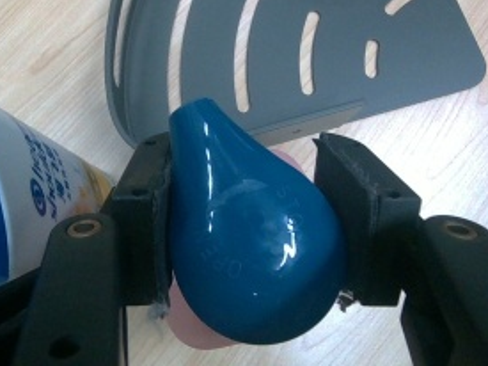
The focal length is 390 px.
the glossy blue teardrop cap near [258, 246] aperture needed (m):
0.04
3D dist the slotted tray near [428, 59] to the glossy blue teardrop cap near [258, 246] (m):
0.21
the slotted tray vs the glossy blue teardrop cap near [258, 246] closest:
glossy blue teardrop cap
